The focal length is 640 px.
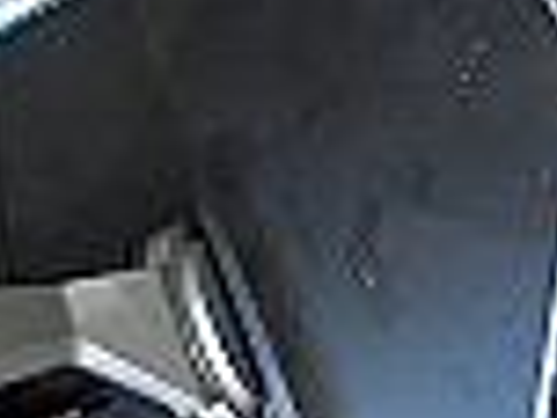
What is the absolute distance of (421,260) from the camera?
0.394m

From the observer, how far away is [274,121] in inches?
16.84

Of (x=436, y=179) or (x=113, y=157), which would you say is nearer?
(x=436, y=179)

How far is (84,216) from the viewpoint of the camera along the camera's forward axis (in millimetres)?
472

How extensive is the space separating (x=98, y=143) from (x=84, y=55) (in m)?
0.084

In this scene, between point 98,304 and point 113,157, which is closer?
point 98,304

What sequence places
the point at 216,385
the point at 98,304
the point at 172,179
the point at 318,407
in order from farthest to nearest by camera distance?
the point at 172,179
the point at 318,407
the point at 216,385
the point at 98,304

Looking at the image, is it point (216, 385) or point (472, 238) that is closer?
point (216, 385)

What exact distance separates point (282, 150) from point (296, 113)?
2.6cm

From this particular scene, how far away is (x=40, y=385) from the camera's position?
10.94 inches

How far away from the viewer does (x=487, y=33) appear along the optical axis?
411 mm

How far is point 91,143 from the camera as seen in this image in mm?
488

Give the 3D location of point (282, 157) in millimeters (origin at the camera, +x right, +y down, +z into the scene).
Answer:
(1, -33, 422)

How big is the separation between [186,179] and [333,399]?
0.181m

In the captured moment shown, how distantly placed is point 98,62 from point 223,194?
0.581 feet

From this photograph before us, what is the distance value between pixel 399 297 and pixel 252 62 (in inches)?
7.09

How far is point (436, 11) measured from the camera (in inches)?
16.54

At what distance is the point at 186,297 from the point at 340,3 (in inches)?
8.82

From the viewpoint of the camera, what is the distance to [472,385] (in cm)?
37.6

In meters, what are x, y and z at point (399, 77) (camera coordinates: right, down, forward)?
(0.072, -0.081, 0.417)

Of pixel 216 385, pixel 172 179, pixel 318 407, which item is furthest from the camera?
pixel 172 179

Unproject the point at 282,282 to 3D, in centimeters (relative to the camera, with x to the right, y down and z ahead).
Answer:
(0.1, 4.6, 40.6)

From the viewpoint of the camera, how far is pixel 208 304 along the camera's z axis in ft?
1.130
